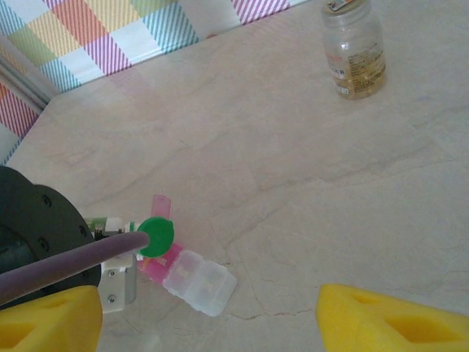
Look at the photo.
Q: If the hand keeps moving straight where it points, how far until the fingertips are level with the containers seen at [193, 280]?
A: around 0.144 m
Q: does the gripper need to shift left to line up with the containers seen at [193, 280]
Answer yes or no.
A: yes
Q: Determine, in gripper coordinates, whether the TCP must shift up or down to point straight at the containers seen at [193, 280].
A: down
